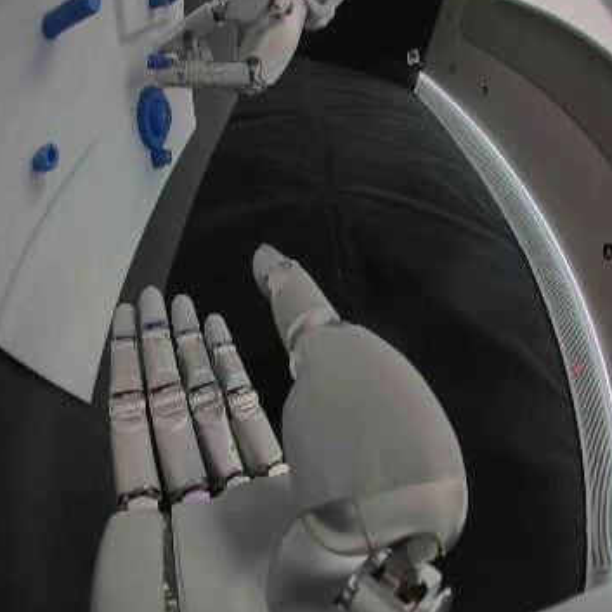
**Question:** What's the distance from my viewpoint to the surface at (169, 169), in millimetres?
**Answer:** Around 272 millimetres.

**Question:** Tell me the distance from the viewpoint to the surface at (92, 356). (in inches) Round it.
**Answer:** The surface at (92, 356) sits about 6 inches away.

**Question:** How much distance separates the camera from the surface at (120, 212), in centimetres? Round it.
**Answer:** The depth is 18 centimetres.

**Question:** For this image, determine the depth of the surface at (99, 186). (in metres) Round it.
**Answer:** The surface at (99, 186) sits about 0.14 metres away.

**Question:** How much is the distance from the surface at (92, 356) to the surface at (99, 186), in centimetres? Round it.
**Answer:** 12 centimetres or so.

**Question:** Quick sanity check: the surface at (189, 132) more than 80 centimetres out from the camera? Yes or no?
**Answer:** no

